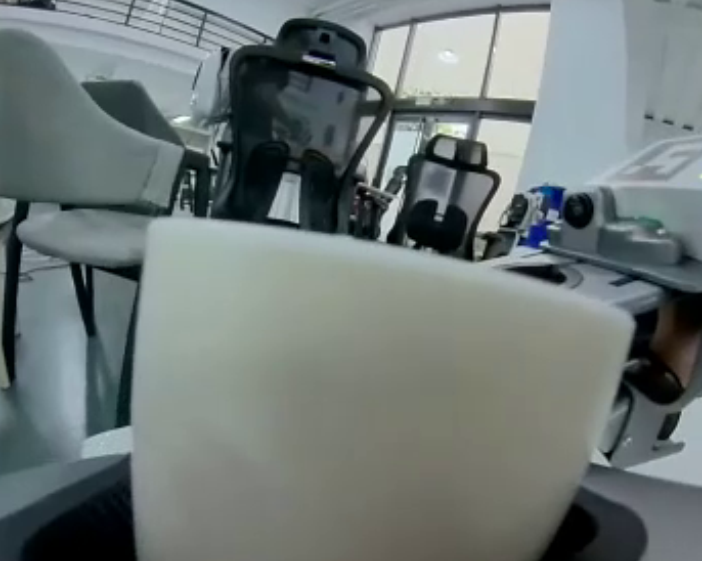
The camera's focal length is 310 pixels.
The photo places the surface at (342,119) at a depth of 96.1 cm.
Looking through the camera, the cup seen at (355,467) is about 6.1 cm away.
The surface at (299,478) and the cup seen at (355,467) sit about 1.3 cm from each other.
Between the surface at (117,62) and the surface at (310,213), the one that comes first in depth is the surface at (310,213).
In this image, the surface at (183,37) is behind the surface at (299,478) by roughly 394.3 cm.
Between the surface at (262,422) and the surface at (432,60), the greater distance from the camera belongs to the surface at (432,60).
